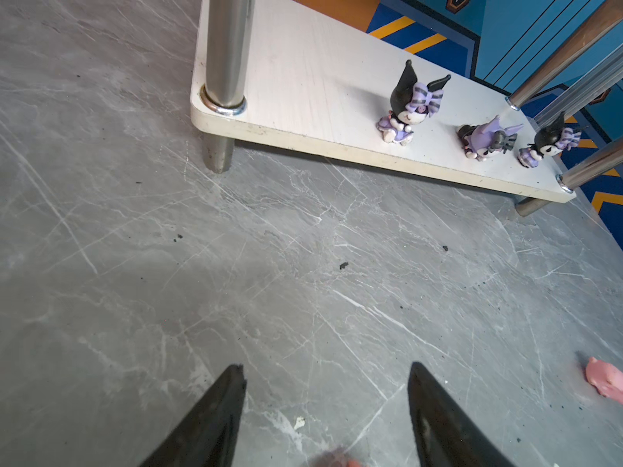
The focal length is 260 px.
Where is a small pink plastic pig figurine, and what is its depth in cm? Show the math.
Location: (614, 385)
Opposite edges: (607, 397), (617, 368)
Apparent span = √((617 − 607)² + (397 − 368)²) = 31 px
Real span ≈ 3.3 cm
Distance = focal length × real span / apparent span = 260 × 3.3 / 31 = 27.7 cm
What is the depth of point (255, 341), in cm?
18.4
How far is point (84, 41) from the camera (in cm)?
23.9
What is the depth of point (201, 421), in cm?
6.7
